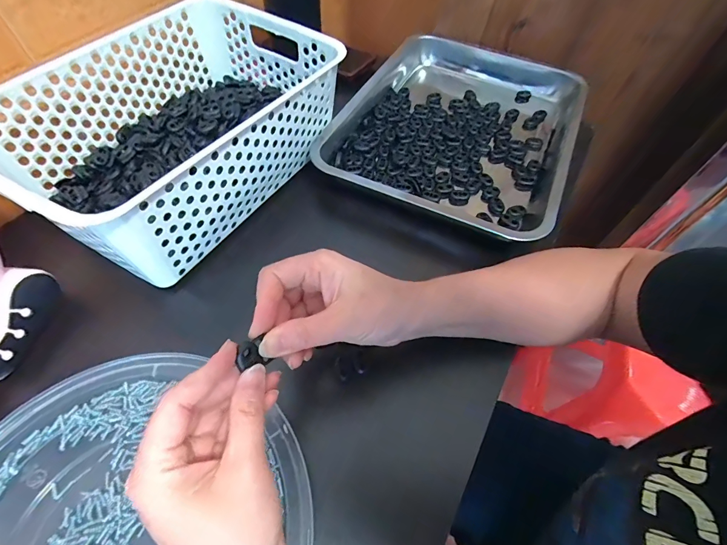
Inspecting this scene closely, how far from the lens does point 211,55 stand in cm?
47.8

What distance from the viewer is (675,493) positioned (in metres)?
0.199

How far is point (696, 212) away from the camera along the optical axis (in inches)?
30.57

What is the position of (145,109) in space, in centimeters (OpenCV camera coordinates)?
(-26.2, -19.6, 43.8)

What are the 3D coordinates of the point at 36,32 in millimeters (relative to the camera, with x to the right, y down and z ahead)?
(-328, -241, 366)

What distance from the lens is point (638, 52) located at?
2.206 feet

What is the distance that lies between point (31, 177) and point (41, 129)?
0.050 m

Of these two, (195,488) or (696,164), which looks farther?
(696,164)

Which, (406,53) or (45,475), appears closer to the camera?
(45,475)

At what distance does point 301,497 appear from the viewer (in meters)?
0.250

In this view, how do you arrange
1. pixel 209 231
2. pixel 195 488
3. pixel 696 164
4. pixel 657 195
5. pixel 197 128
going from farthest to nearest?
pixel 657 195
pixel 696 164
pixel 197 128
pixel 209 231
pixel 195 488

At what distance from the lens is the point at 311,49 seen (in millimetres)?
415

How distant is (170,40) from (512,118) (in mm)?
469

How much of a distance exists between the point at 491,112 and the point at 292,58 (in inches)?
11.61

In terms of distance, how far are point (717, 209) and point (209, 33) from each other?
99.1cm

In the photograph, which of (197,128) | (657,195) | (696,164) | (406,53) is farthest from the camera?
(657,195)

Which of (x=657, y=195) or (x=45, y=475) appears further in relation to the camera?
(x=657, y=195)

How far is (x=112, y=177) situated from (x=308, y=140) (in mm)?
211

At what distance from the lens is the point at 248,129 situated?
1.035ft

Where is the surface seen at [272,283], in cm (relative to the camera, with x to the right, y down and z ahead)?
(-5.7, 0.7, 22.9)

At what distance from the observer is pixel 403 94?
54.5 centimetres

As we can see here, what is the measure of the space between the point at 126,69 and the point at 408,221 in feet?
1.173

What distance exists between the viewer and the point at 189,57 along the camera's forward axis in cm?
46.3
